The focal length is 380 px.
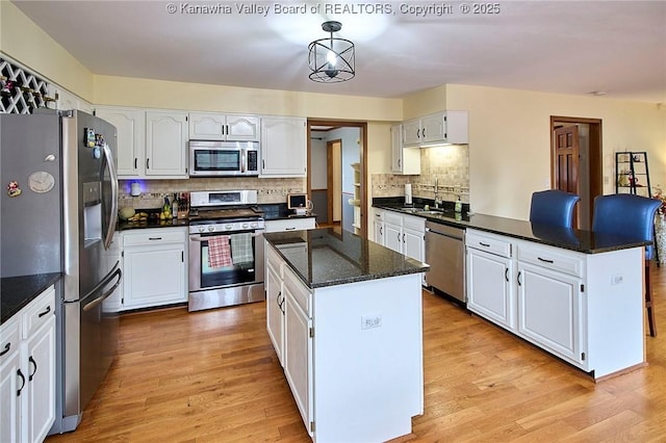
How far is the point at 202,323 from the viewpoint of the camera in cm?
362

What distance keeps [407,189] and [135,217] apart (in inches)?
134

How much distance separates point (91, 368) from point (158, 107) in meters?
2.77

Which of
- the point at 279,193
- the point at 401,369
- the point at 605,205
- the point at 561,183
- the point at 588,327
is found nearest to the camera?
the point at 401,369

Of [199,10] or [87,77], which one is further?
[87,77]

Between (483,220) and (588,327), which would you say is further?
(483,220)

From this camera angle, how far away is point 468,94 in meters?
4.39

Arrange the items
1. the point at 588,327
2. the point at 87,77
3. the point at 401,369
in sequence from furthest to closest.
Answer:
the point at 87,77, the point at 588,327, the point at 401,369

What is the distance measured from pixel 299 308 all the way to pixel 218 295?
227 cm

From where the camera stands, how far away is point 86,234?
7.05ft

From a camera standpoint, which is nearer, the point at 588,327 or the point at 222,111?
the point at 588,327

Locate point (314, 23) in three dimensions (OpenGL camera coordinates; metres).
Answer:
(-0.12, 1.36, -2.63)

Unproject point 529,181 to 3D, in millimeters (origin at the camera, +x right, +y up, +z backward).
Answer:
(2446, 500, -4781)

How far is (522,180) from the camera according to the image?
4746 millimetres

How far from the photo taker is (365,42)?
299 cm

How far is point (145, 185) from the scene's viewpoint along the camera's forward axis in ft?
14.1

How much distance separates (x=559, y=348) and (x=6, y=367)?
309cm

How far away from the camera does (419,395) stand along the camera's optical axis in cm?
203

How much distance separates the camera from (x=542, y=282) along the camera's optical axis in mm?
2742

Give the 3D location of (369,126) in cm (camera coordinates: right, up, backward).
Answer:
(52, 133, -538)

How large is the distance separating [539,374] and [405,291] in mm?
1363

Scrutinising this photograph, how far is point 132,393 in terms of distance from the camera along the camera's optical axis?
244 cm

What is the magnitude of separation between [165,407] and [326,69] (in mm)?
2412
